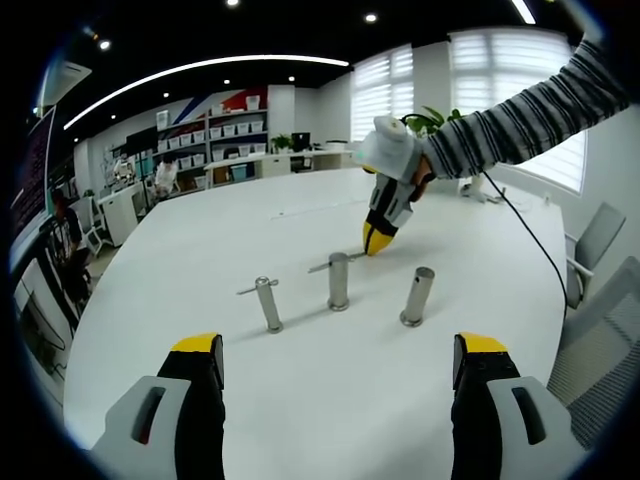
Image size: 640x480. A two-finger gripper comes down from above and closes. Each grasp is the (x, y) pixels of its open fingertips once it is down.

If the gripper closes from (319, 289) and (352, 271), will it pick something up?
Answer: Yes

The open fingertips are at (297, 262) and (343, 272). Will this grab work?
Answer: No

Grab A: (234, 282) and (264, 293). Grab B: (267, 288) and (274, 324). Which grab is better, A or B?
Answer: B

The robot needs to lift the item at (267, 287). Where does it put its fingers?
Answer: [[254, 305], [288, 300]]

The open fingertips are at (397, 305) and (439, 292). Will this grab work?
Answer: Yes

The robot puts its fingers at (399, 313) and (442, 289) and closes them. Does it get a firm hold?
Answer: Yes

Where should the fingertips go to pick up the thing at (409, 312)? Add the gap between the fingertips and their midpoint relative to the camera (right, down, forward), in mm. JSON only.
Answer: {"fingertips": [[403, 291], [434, 302]], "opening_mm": 35, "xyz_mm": [86, 53, 198]}

